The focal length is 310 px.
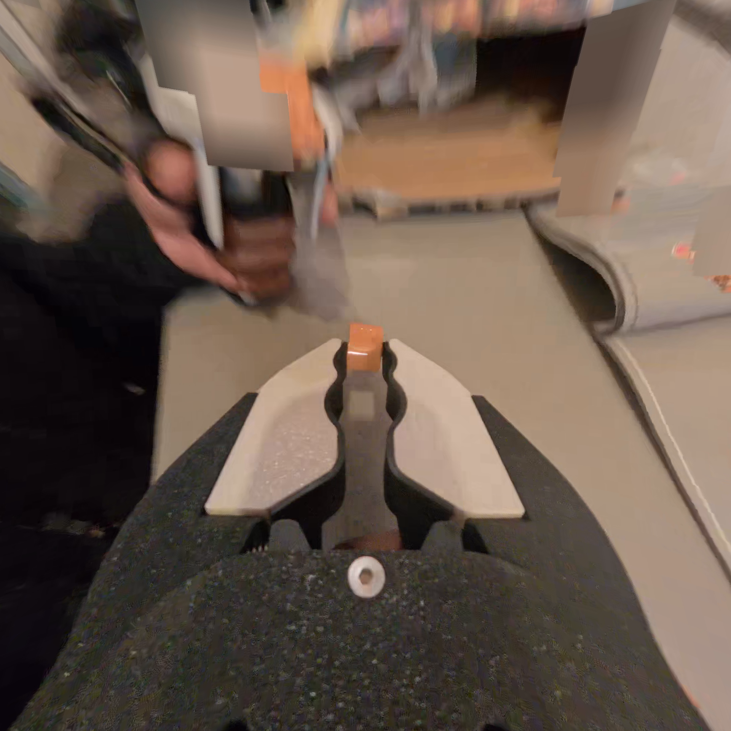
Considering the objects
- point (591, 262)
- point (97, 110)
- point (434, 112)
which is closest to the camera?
point (591, 262)

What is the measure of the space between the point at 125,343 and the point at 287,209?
0.217 meters

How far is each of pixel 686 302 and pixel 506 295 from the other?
3.68 inches

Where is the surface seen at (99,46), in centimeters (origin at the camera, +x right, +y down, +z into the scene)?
(-28.2, -33.9, 32.6)

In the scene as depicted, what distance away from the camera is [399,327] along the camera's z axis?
0.731 feet

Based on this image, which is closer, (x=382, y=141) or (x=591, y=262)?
(x=591, y=262)

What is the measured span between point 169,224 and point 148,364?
0.175m

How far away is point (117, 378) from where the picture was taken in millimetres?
266

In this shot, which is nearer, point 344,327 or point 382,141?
point 344,327

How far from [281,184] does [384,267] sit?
9.9 centimetres

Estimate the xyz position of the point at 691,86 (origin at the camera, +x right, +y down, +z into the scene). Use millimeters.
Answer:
(305, -260, 287)

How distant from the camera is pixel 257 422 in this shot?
0.275ft

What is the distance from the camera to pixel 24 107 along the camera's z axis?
201.3 centimetres

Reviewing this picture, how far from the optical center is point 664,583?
0.145m

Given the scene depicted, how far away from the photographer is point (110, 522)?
0.190m

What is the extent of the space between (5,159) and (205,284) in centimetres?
274.5

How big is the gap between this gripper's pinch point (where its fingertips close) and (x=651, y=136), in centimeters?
33.7

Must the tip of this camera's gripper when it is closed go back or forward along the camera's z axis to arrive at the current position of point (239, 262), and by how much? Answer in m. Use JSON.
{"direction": "forward", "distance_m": 0.046}

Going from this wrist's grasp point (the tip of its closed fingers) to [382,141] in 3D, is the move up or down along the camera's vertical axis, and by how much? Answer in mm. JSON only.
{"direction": "up", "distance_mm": 216}

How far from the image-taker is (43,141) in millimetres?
2030

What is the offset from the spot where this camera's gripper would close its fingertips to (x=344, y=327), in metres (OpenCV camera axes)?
(-0.015, -0.019, 0.085)

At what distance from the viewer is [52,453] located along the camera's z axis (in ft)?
0.591

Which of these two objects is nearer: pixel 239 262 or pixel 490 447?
pixel 490 447

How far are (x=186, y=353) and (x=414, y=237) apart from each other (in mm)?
206

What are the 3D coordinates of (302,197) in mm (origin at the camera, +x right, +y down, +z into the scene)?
(-32, -86, 156)

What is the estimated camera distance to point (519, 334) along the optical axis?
208 millimetres

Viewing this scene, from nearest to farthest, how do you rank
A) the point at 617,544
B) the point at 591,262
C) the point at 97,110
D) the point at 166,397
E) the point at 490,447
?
the point at 490,447
the point at 617,544
the point at 591,262
the point at 166,397
the point at 97,110
